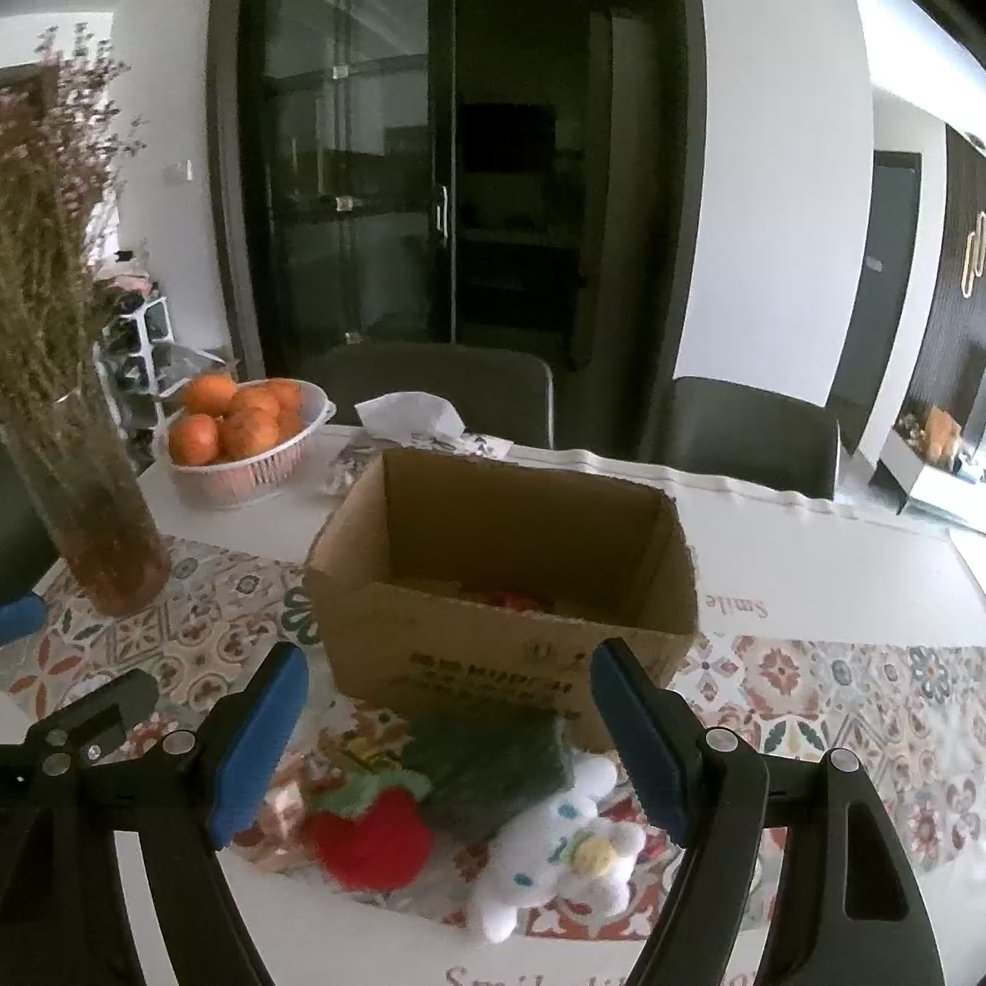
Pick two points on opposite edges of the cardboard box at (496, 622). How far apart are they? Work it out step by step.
Physical size: about 18.8 cm
Endpoints: (479, 717), (525, 467)
Size in pixels = sqrt((525 - 479)^2 + (717 - 467)^2) = 254 px
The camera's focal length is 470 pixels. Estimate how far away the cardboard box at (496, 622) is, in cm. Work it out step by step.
Distance = focal length * physical size / size in pixels = 470 * 18.8 / 254 = 34.8 cm
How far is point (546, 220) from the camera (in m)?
1.279
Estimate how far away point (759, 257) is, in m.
0.974
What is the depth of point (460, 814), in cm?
25.4
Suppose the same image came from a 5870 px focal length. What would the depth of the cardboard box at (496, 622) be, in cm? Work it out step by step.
Distance = focal length * physical size / size in pixels = 5870 * 18.8 / 254 = 434.5 cm
